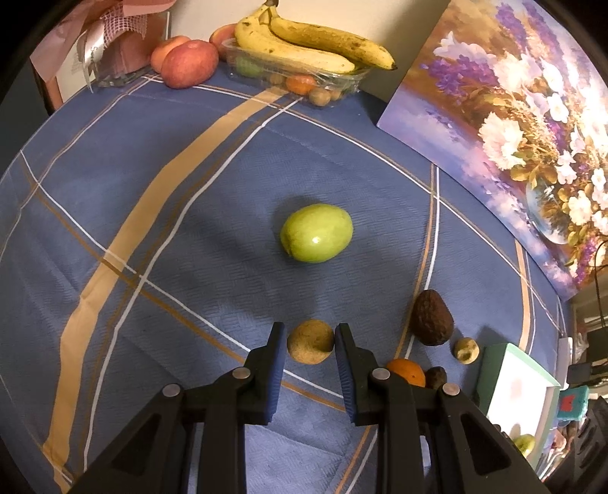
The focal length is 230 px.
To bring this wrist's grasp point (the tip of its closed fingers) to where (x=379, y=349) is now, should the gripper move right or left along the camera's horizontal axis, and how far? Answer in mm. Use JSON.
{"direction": "right", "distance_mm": 53}

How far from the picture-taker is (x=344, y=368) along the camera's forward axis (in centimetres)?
8.7

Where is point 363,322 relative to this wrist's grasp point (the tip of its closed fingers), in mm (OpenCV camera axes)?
(40, 5, 32)

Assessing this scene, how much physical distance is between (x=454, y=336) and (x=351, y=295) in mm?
114

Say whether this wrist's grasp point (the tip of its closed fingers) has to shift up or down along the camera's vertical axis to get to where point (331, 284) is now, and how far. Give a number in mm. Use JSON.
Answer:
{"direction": "up", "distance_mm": 22}

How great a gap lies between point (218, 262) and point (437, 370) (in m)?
0.180

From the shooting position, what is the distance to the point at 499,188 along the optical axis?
234 mm

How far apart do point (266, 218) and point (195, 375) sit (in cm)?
12.0

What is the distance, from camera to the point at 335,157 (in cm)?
20.7

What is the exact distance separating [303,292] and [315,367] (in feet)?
0.168

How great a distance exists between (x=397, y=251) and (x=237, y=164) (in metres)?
0.154

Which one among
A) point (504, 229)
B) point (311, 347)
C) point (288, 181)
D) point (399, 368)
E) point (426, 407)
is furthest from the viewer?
point (504, 229)

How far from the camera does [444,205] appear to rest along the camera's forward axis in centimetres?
22.9

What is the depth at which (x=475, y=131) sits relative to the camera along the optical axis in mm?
197

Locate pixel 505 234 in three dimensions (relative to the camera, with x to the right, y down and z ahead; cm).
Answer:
(30.8, -5.0, 26.2)

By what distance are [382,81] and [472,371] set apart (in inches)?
16.01

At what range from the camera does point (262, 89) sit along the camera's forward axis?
0.229 meters

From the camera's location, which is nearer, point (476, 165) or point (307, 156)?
point (307, 156)

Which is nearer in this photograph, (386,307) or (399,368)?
(399,368)

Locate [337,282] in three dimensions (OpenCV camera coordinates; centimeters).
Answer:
(2.2, 1.1, 16.7)

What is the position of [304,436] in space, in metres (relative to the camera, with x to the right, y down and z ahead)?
(-0.002, 0.113, 0.126)

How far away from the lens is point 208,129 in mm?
184

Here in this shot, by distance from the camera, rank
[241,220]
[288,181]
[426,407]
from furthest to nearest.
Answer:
[288,181], [241,220], [426,407]

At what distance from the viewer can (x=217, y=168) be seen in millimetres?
171

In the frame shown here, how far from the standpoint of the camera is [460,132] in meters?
0.209

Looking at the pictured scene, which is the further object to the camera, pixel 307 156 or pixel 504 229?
pixel 504 229

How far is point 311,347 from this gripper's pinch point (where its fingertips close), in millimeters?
20
